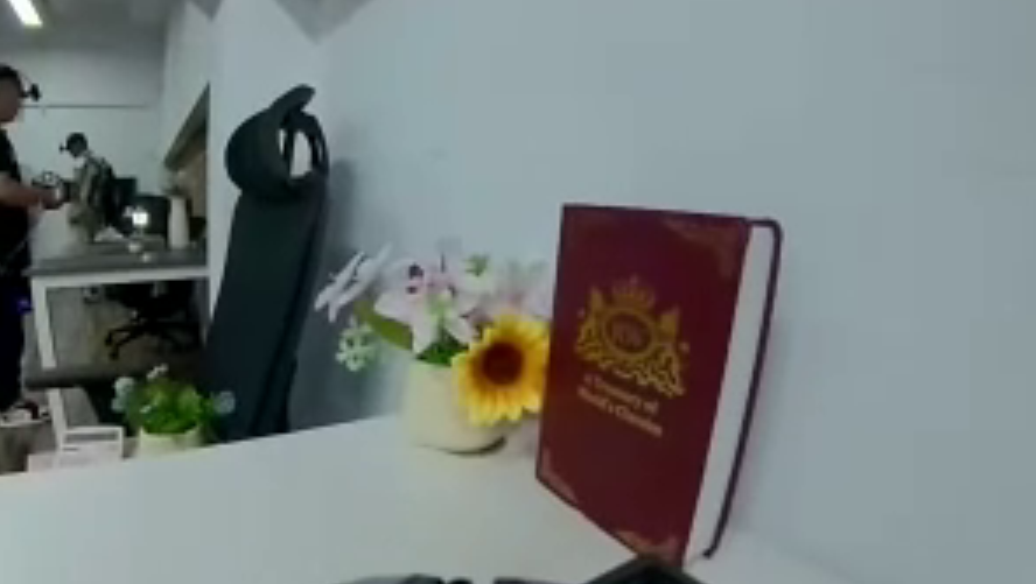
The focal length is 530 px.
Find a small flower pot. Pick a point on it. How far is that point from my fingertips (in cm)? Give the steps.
Where the fingertips would meet: at (439, 566), depth ≈ 10.7 cm
Small flower pot: at (439, 424), depth ≈ 45.4 cm
Forward = object depth − fingertip depth = 45.4 − 10.7 = 34.7 cm
Right of the fingertips ≈ -2.1 cm
Down from the fingertips ≈ 4.0 cm
Straight-line distance = √(forward² + right² + down²) = √(34.7² + (-2.1)² + 4.0²) = 35.0 cm
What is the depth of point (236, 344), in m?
0.842
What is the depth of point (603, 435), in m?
0.347
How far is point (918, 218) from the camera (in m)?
0.247
